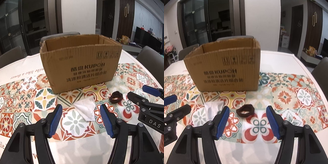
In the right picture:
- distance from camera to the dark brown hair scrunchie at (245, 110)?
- approximately 21.9cm
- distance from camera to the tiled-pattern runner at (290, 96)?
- approximately 25.0cm
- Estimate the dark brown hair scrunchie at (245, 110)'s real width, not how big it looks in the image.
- approximately 4.9cm
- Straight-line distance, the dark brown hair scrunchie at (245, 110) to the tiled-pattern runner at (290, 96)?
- approximately 16.9cm
